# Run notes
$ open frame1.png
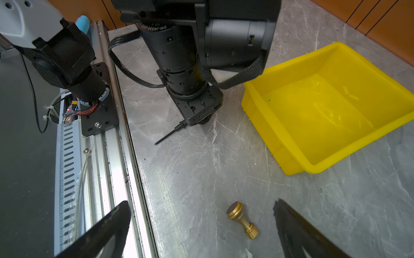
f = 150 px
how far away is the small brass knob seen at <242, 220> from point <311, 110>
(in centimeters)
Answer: ~26.2 centimetres
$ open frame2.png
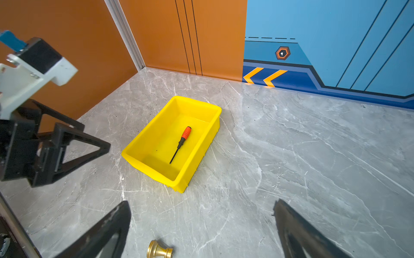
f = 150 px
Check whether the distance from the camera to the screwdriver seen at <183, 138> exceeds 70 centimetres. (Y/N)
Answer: N
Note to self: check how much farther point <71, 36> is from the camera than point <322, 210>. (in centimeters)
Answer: 30.1 centimetres farther.
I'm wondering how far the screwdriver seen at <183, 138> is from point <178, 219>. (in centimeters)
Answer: Around 20.1 centimetres.
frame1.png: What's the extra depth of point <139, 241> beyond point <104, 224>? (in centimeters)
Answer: My estimate is 14.8 centimetres.
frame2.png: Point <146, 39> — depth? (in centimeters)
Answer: 75.9 centimetres.
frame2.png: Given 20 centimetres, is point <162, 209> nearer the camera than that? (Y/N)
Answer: N
